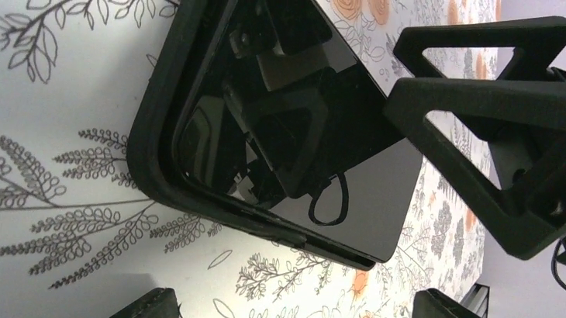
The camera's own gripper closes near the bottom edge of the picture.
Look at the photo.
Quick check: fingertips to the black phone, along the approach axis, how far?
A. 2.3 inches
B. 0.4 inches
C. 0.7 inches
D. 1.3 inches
D
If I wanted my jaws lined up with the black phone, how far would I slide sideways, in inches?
left 0.4 inches
